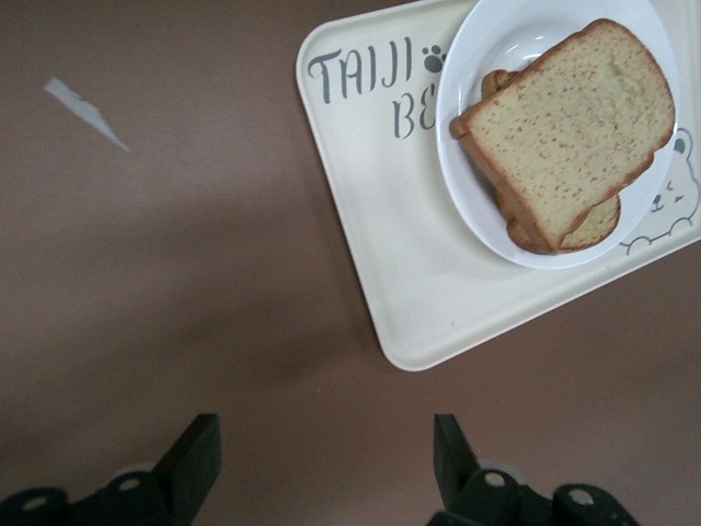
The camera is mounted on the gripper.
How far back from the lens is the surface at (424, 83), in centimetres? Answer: About 31.5 cm.
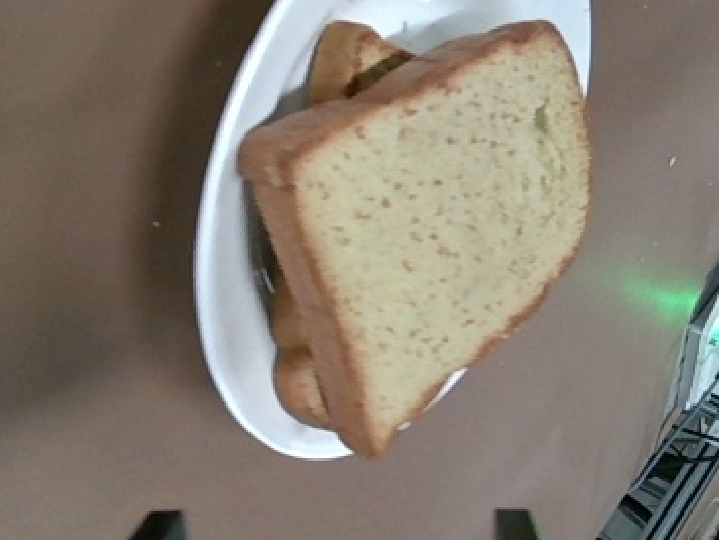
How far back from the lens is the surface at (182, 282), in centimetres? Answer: About 25.7 cm.
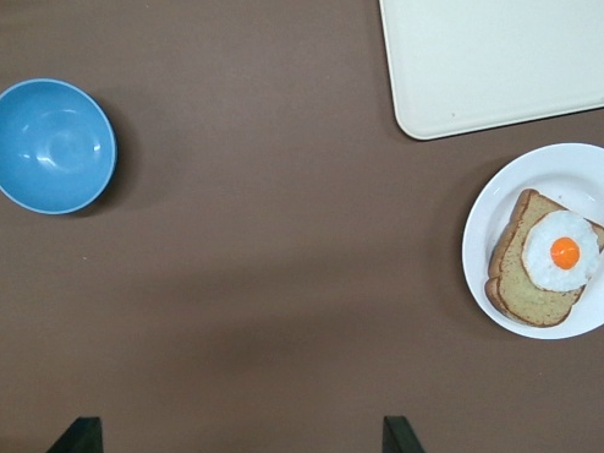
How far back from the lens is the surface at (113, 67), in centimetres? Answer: About 51.0 cm.
